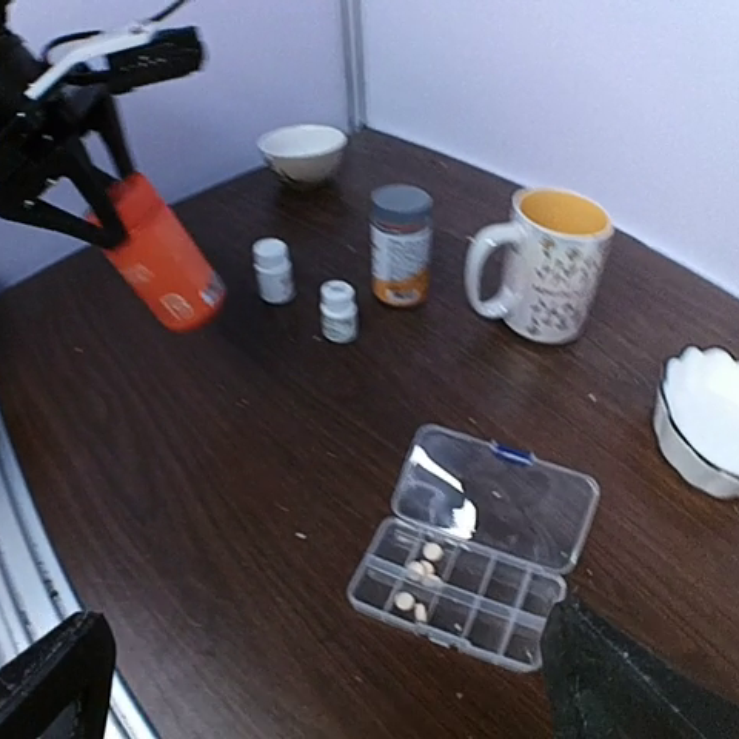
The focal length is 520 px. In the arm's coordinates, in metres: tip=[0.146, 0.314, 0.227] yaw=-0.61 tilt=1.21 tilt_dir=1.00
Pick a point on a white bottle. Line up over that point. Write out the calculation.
White bottle: pixel (273, 268)
Going straight down, the gripper lands at: (363, 737)
Error right in the image ≈ -0.065 m
Error up in the image ≈ 0.389 m
Image right, in the arm's axes = (cos(yaw), sin(yaw)) = (cos(-0.61), sin(-0.61)) = (0.820, -0.573)
Image up, in the arm's axes = (-sin(yaw), cos(yaw)) = (0.573, 0.820)
Move = error right × image right + error up × image up = -0.065 × (0.820, -0.573) + 0.389 × (0.573, 0.820) = (0.170, 0.356) m
Target = tip + move = (0.146, 0.314) + (0.170, 0.356) = (0.316, 0.670) m
Distance to move = √(0.170² + 0.356²) = 0.395 m
Lined up to begin with (within 0.02 m)? 0.395 ≥ 0.02, so no
